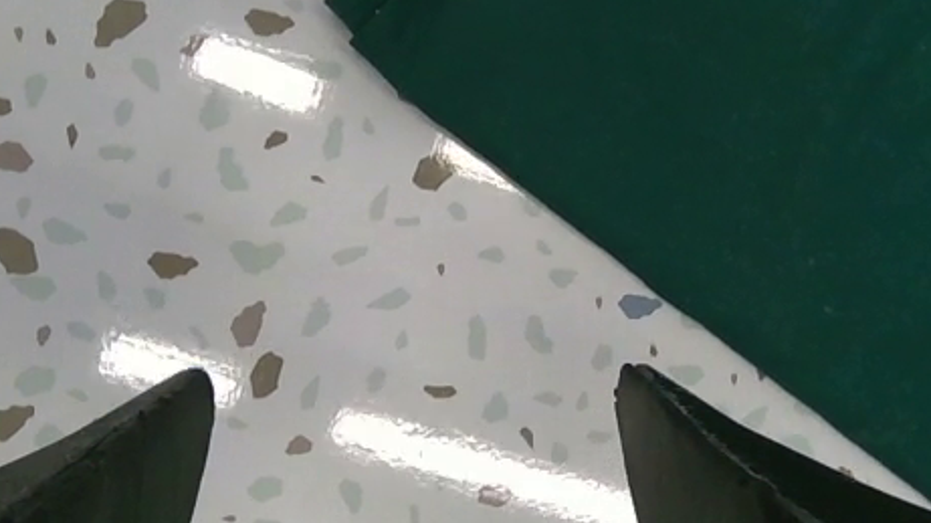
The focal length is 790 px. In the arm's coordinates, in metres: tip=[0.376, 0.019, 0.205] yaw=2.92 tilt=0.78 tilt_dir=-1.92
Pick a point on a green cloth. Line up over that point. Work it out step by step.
Green cloth: pixel (758, 9)
Where the gripper would land: (379, 271)
Offset right in the picture ≈ 0.167 m
Offset up in the picture ≈ 0.115 m
Picture right, in the arm's axes = (cos(yaw), sin(yaw)) = (cos(2.92), sin(2.92)) = (-0.976, 0.220)
Picture up, in the arm's axes = (-sin(yaw), cos(yaw)) = (-0.220, -0.976)
Move = offset right * picture right + offset up * picture up = 0.167 * (-0.976, 0.220) + 0.115 * (-0.220, -0.976) = (-0.188, -0.076) m
Target = tip + move = (0.376, 0.019) + (-0.188, -0.076) = (0.188, -0.057) m
Length of the move = sqrt((-0.188)^2 + (-0.076)^2) = 0.203 m
Lined up to begin with (within 0.02 m)? 0.203 >= 0.02, so no
